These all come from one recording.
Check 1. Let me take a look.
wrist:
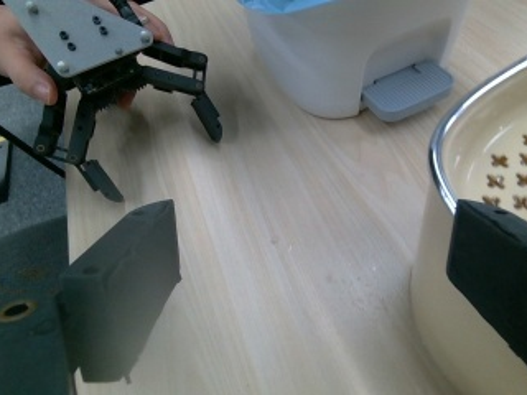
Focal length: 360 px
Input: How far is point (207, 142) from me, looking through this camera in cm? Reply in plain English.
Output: The distance between the lens and point (207, 142) is 32.4 cm.
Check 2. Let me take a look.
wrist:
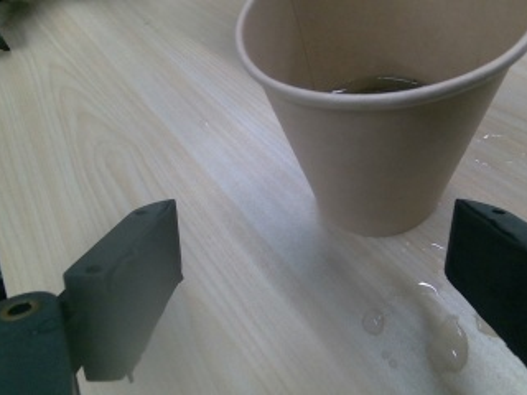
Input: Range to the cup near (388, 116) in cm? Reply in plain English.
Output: The distance from the camera to the cup near (388, 116) is 7.5 cm.
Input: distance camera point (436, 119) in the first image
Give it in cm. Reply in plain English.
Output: From where the picture was taken, point (436, 119) in the first image is about 29.3 cm away.
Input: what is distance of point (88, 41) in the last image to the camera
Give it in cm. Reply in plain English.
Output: Point (88, 41) in the last image lies at roughly 29.4 cm from the camera.
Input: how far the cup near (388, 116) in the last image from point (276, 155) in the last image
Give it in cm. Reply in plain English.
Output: The distance from the cup near (388, 116) in the last image to point (276, 155) in the last image is 10.4 cm.
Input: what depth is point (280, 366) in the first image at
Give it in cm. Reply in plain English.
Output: Point (280, 366) in the first image has a depth from the camera of 21.2 cm.
